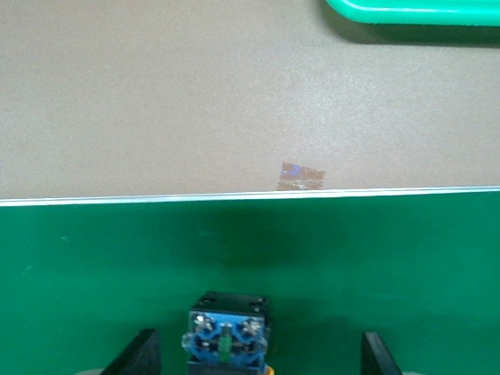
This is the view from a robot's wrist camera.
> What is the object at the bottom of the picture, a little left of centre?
It is a small blue and black block with metal screws, which looks like an electrical part.
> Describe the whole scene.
A plain brownish surface fills the upper part of the view, with a green surface below it. A small blue and black part with screws is near the bottom, and the rounded edge of a bright green item shows in the top right corner. Dark gripper fingertips poke in along the bottom edge.
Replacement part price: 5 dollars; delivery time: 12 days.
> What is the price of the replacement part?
The replacement part costs 5 dollars.
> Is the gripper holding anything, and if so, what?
No, the gripper's fingers are apart and don't appear to be holding anything.
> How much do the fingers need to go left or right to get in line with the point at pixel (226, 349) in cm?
Roughly 1.5 centimetres to the left.
